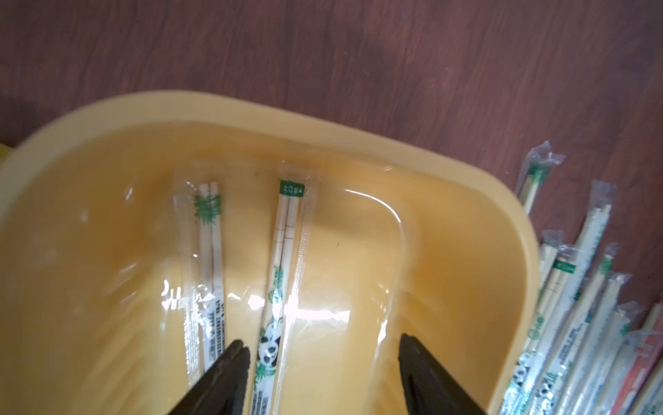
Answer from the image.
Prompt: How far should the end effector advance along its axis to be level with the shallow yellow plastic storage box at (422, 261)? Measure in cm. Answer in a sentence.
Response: Counting only the direction the gripper points, the shallow yellow plastic storage box is ahead of the jaw tips by 4.7 centimeters.

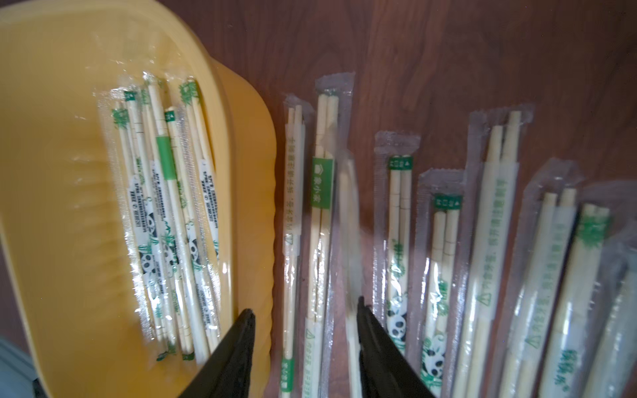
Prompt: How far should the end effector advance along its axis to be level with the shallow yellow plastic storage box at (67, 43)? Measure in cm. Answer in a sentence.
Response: Counting only the direction the gripper points, the shallow yellow plastic storage box is ahead of the jaw tips by 7.3 centimeters.

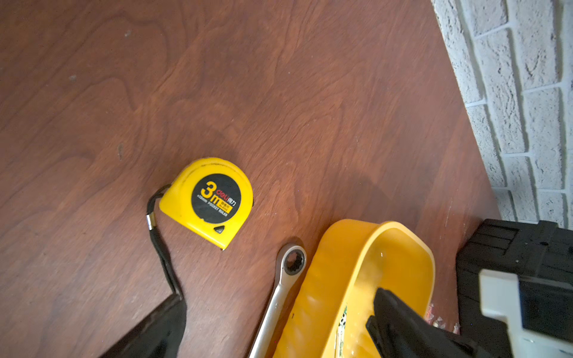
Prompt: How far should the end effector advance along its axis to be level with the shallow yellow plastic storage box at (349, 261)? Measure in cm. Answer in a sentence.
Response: Counting only the direction the gripper points, the shallow yellow plastic storage box is ahead of the jaw tips by 6.2 centimeters.

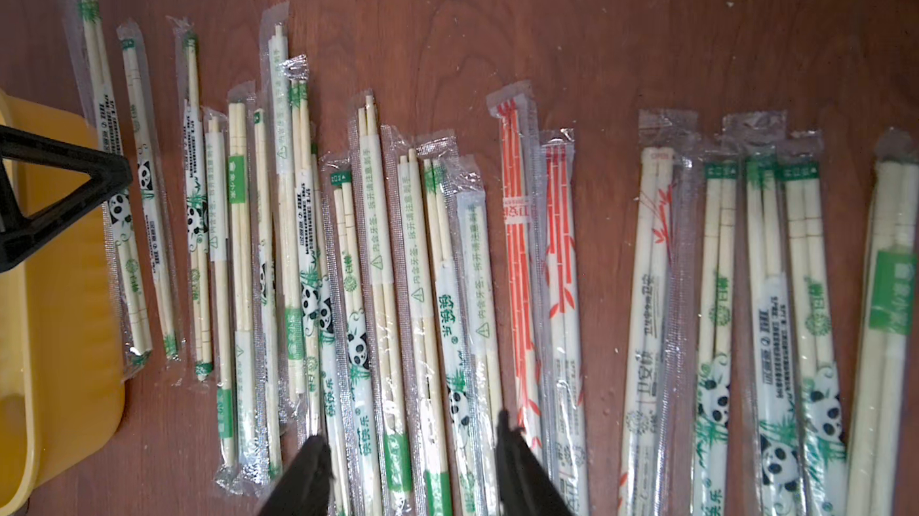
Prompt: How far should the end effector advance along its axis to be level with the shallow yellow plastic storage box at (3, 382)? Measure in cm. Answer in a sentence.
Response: Counting only the direction the gripper points, the shallow yellow plastic storage box is ahead of the jaw tips by 18.8 centimeters.

